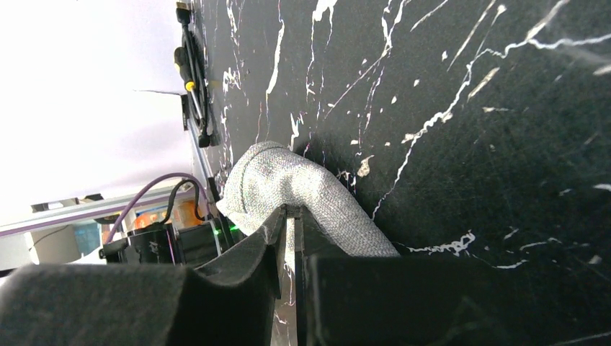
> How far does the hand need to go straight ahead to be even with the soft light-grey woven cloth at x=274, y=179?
about 1.4 centimetres
